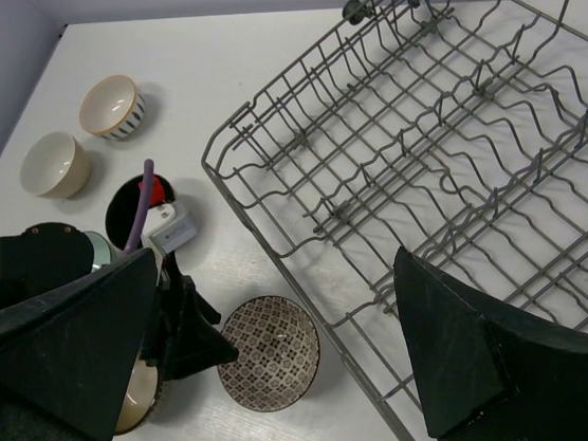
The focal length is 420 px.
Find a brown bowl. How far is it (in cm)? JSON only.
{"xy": [273, 334], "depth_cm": 48.3}
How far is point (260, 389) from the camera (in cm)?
44.9
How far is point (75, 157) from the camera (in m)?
0.65
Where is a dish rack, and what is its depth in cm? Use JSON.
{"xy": [442, 128], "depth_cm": 51.7}
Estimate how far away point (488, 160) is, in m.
0.48
